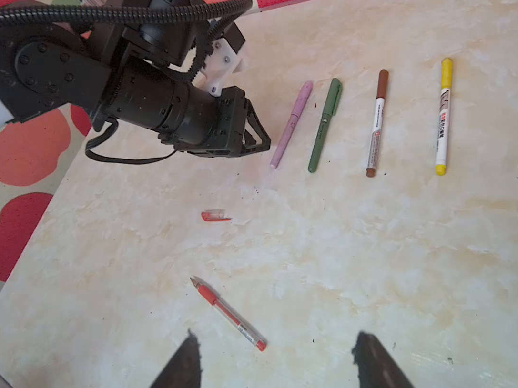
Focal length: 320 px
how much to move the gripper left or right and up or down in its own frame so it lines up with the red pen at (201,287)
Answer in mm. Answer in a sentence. The gripper should go 94 millimeters left and 224 millimeters down.
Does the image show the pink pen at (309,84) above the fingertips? Yes.
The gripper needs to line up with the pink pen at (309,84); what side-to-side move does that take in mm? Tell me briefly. Roughly 53 millimeters right.
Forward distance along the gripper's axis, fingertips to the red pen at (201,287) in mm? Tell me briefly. Approximately 242 millimeters.
